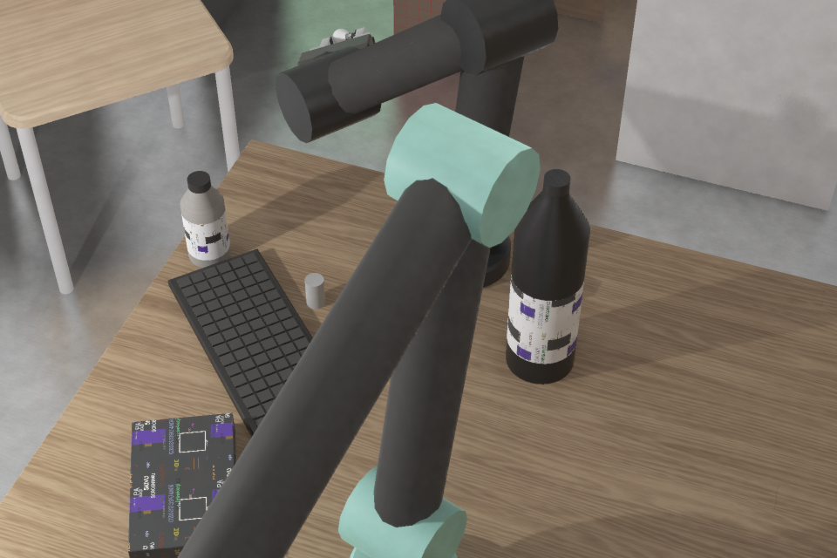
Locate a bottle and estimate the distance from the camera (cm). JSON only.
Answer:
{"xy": [205, 221], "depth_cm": 185.6}

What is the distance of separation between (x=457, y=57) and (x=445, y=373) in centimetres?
43.8

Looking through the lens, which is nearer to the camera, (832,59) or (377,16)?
(832,59)

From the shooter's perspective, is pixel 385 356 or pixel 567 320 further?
pixel 567 320

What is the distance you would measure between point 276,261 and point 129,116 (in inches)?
55.55

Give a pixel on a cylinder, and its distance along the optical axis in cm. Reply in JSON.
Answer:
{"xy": [315, 290], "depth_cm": 184.0}

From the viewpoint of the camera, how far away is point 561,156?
10.233 ft

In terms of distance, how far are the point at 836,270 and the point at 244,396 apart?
61.67 inches

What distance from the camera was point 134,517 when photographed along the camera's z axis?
159.9 centimetres

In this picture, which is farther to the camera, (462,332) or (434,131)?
(462,332)

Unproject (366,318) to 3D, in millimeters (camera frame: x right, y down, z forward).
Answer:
(-42, 32, 1147)

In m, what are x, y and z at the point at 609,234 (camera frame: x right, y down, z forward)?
(0.265, -0.063, 1.964)

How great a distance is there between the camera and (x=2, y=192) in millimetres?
3037

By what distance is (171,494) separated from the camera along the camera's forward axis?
5.316 ft

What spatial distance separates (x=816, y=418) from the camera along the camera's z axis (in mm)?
1741

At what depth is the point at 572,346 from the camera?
5.752ft

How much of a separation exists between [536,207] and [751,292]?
432mm

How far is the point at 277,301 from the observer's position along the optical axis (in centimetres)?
185.3

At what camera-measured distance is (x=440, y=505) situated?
1465 mm
